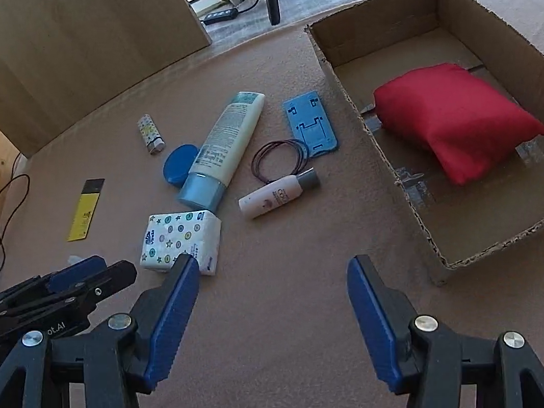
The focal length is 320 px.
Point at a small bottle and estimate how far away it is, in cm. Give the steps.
Position in the image: (288, 187)
Endpoints: (241, 210), (317, 175)
Apparent size = √((317 − 241)² + (210 − 175)²) = 84 px
Actual size ≈ 7.1 cm
Distance = focal length × actual size ÷ apparent size = 320 × 7.1 ÷ 84 = 27.0 cm
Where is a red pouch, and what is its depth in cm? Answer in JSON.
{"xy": [444, 109], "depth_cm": 19.5}
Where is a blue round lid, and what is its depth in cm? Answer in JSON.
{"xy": [178, 162], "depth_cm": 33.9}
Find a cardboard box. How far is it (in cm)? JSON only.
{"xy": [424, 24], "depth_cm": 29.6}
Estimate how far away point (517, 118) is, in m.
0.174
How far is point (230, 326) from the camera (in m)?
0.239
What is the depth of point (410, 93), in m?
0.218
